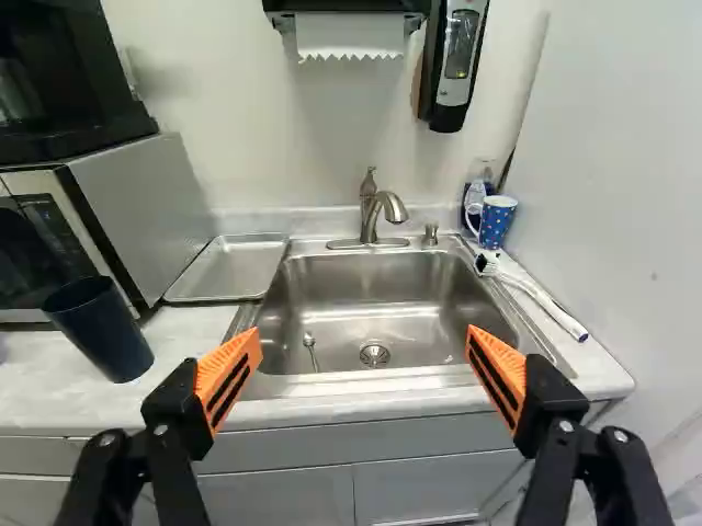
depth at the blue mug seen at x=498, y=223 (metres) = 0.742
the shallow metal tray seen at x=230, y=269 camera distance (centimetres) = 71.4
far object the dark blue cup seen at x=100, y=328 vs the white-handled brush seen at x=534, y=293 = white-handled brush
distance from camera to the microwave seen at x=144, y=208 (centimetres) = 53.3
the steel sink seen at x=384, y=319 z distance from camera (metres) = 0.843
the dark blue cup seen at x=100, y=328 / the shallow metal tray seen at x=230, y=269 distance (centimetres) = 34.9
